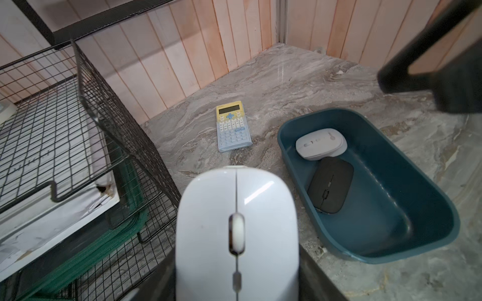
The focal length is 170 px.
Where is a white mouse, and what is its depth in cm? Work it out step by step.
Location: (238, 253)
Endpoints: (176, 233), (297, 233)
Apparent size = 297 - 176 = 121 px
Physical size: about 5.0 cm
Depth = focal length * physical size / apparent size = 170 * 5.0 / 121 = 7.0 cm
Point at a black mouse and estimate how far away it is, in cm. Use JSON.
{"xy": [332, 179], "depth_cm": 29.7}
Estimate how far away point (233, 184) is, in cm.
7.2
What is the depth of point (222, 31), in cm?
57.4
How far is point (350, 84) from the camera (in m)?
0.473
